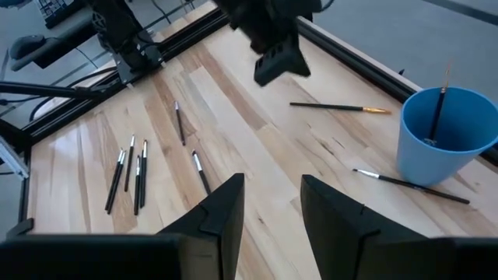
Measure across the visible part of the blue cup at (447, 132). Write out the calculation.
Physical span ≈ 10.2 cm
Endpoints: (447, 90), (447, 177)
Span in pixels = 177 - 90 = 87 px
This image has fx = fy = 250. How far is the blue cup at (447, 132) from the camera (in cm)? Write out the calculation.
Depth = focal length · physical span / span in pixels = 250 · 10.2 / 87 = 29.3 cm
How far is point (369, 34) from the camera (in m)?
1.726
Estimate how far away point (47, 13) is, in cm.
91.9
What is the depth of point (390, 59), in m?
1.558
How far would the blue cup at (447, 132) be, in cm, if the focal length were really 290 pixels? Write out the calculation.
Depth = focal length · physical span / span in pixels = 290 · 10.2 / 87 = 34.0 cm
